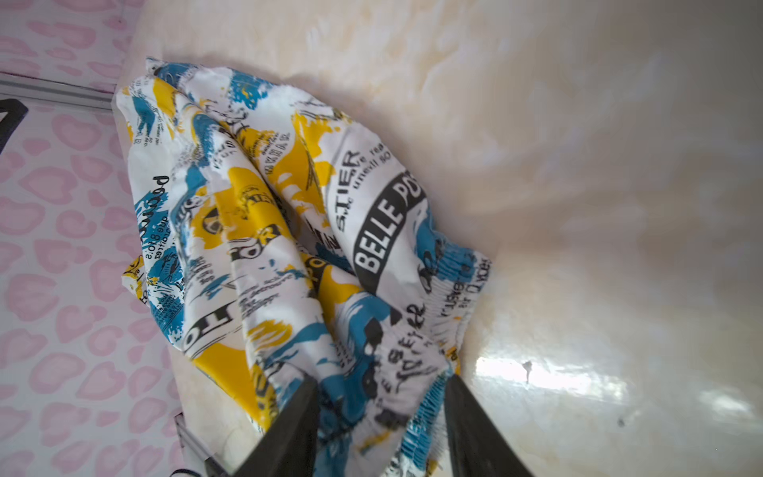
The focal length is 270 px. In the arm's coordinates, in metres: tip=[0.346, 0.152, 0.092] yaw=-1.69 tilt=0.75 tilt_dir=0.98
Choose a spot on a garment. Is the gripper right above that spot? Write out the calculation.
Garment: pixel (288, 206)
Going straight down, the gripper lands at: (402, 366)
Offset right in the image ≈ -0.113 m
Offset up in the image ≈ 0.056 m
Image right, in the arm's axes = (cos(yaw), sin(yaw)) = (cos(-1.69), sin(-1.69)) = (-0.119, -0.993)
Image up, in the arm's axes = (-sin(yaw), cos(yaw)) = (0.993, -0.119)
Move = offset right × image right + offset up × image up = -0.113 × (-0.119, -0.993) + 0.056 × (0.993, -0.119) = (0.069, 0.106) m
New position = tip + move = (0.346, 0.152) + (0.069, 0.106) = (0.415, 0.258) m
Distance to move = √(0.069² + 0.106²) = 0.126 m
Lined up (within 0.02 m)? 0.126 ≥ 0.02, so no
